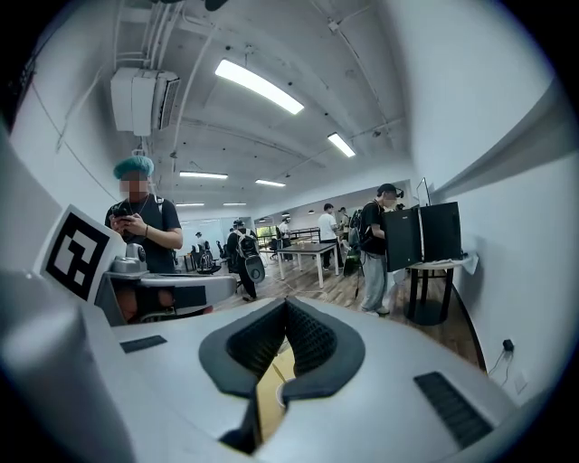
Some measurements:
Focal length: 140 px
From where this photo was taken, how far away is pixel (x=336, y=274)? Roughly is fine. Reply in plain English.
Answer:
The depth of pixel (x=336, y=274) is 287 centimeters.
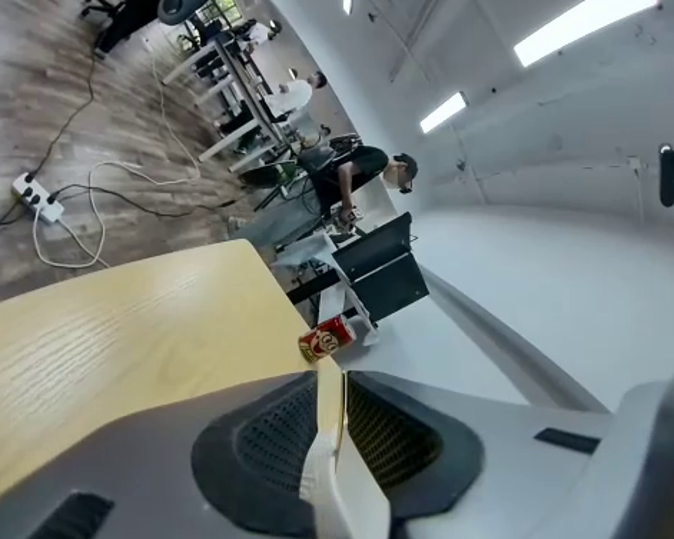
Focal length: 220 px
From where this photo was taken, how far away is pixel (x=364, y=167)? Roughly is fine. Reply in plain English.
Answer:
The depth of pixel (x=364, y=167) is 129 centimeters.
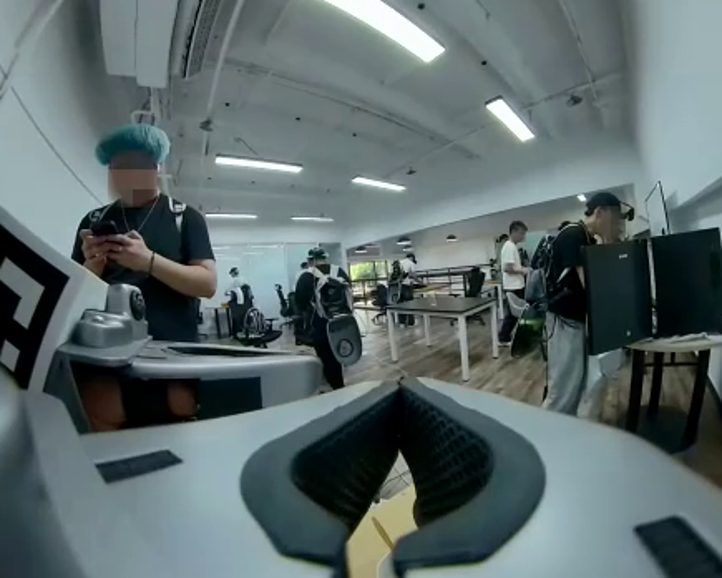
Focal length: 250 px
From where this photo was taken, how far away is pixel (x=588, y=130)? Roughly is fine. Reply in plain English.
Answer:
The depth of pixel (x=588, y=130) is 247 centimeters.
